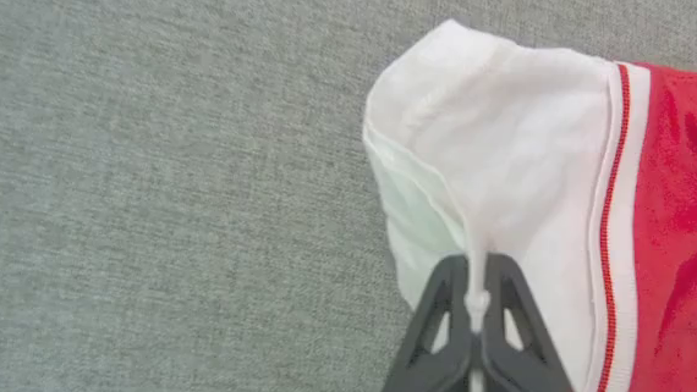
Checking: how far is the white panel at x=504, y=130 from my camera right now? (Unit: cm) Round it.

18 cm

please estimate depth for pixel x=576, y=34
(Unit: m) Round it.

0.20 m

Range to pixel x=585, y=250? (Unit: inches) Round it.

7 in

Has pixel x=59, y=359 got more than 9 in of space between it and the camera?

no

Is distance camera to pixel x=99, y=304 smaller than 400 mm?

yes

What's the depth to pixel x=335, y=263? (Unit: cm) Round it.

17 cm

